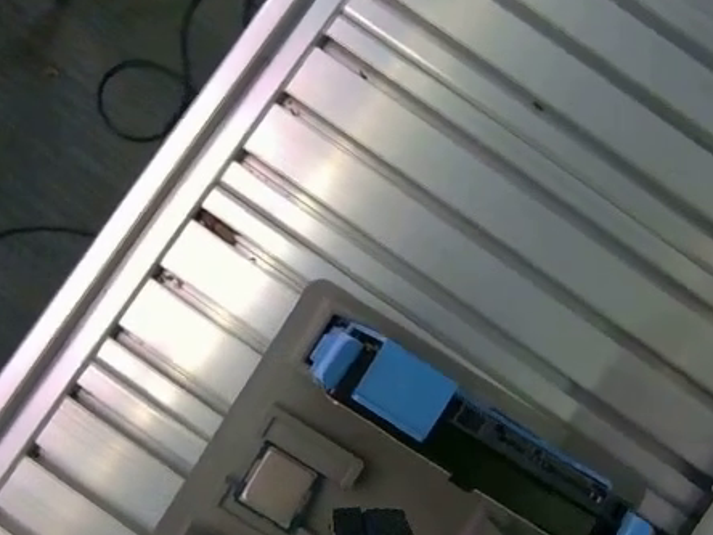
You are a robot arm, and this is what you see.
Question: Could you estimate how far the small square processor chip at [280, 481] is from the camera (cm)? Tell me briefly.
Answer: Roughly 32.9cm.

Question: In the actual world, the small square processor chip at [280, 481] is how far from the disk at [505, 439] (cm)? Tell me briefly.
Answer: approx 16.6cm

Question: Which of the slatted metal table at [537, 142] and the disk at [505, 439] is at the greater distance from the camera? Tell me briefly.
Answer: The slatted metal table, I'd say.

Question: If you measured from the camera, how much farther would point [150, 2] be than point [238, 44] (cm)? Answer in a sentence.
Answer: The gap is 84.9cm.

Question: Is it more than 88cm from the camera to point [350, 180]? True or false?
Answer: False.

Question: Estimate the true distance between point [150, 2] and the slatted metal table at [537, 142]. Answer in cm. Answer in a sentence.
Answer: It comes to 106.8cm.

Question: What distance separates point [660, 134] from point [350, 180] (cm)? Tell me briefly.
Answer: 17.9cm or so.

